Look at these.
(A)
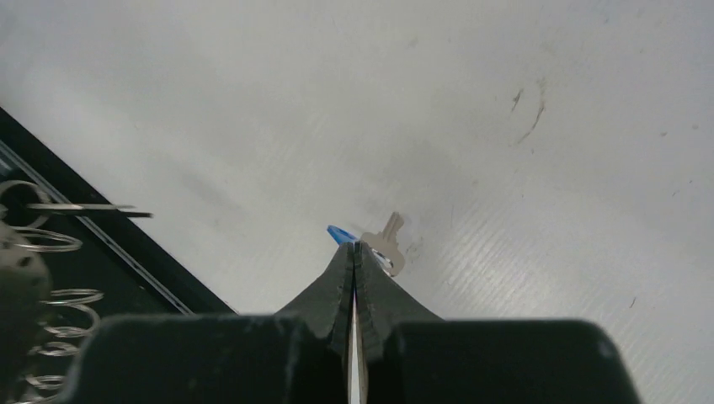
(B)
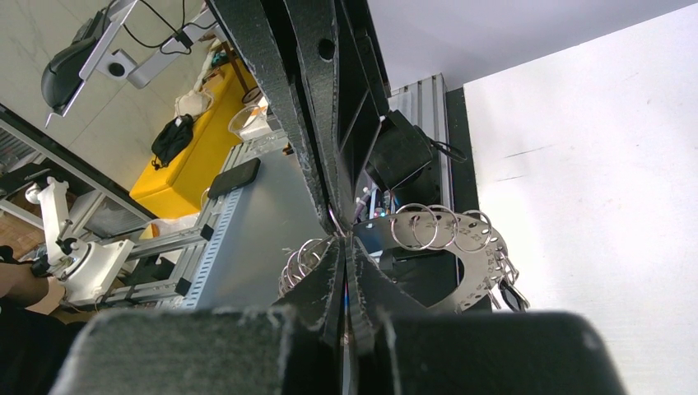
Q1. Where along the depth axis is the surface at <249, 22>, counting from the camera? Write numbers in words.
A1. six inches

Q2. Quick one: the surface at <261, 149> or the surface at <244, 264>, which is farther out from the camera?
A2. the surface at <261, 149>

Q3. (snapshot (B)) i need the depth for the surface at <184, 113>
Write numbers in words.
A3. ninety-seven inches

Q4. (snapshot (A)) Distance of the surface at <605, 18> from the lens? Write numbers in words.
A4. nine inches

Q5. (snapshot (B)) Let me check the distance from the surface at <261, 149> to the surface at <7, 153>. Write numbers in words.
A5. eighty inches

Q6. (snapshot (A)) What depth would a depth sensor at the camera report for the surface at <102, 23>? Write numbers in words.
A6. twelve inches

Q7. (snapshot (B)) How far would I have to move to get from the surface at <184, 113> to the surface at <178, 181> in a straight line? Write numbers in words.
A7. twenty-two inches

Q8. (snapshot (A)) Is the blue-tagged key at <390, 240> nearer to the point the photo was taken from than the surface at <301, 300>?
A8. no

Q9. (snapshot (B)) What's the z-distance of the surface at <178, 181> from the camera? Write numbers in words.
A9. eighty-seven inches

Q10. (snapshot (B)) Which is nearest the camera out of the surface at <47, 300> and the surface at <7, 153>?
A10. the surface at <47, 300>

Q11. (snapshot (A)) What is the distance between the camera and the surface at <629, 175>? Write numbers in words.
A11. nine inches

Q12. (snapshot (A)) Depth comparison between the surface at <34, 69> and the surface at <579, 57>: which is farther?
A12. the surface at <34, 69>

